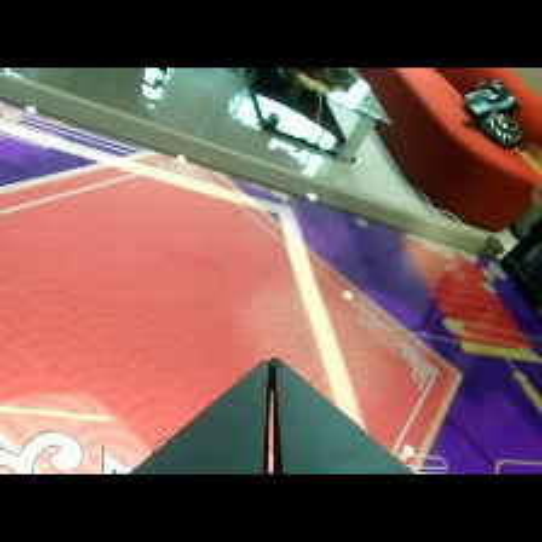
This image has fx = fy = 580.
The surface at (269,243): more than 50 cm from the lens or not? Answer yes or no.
yes

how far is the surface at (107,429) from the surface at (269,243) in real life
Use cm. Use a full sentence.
The surface at (269,243) and the surface at (107,429) are 43.7 cm apart.

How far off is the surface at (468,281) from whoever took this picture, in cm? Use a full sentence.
The surface at (468,281) is at a depth of 112.1 cm.

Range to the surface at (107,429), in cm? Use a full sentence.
The depth of the surface at (107,429) is 55.8 cm.

